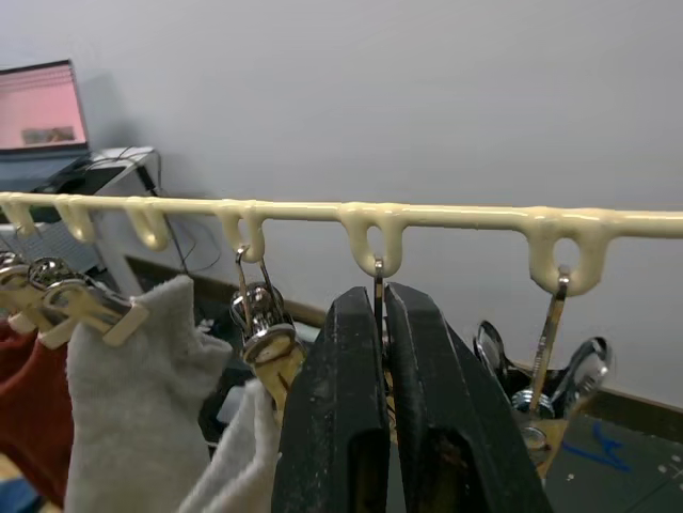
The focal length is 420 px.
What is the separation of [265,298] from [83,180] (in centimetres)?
100.8

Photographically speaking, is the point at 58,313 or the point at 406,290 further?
the point at 58,313

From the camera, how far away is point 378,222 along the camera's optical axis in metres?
0.11

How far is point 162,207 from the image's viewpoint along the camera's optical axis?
13.7 cm

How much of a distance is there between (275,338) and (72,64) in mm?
1207

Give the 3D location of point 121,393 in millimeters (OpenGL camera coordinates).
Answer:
(-102, -64, -193)

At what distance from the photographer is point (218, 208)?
124 mm

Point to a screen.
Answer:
(37, 100)

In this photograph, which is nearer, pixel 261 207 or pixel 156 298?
pixel 261 207

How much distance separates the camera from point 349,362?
6.8 centimetres

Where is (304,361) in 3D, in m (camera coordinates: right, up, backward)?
(-0.007, -0.019, -0.074)

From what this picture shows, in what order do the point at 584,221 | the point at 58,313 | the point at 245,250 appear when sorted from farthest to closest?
1. the point at 58,313
2. the point at 245,250
3. the point at 584,221

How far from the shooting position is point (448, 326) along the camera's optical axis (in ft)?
0.26

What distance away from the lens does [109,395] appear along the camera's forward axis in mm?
189

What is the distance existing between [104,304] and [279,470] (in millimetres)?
146

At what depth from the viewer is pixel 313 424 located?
61 millimetres

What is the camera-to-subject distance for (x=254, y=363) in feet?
0.43

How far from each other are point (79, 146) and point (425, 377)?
125.3 cm
